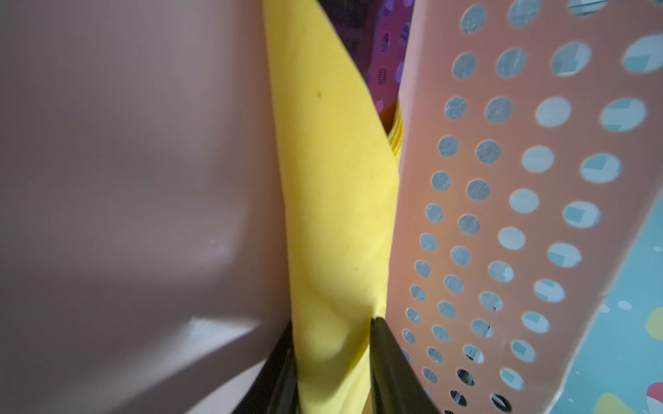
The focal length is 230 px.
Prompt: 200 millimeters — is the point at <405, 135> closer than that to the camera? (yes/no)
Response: Yes.

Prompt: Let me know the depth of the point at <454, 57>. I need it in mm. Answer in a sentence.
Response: Relative to the camera, the point at <454, 57> sits at a depth of 96 millimeters.

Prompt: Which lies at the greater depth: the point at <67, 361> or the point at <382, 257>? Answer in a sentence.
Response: Depth comparison of the point at <67, 361> and the point at <382, 257>: the farther is the point at <382, 257>.

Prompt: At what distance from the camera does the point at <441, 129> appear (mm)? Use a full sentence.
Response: The distance between the camera and the point at <441, 129> comes out to 105 millimeters.

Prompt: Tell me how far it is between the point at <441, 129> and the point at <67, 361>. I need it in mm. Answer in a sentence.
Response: The real-world distance between the point at <441, 129> and the point at <67, 361> is approximately 132 millimeters.

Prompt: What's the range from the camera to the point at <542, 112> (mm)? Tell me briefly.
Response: The point at <542, 112> is at a depth of 81 millimeters.

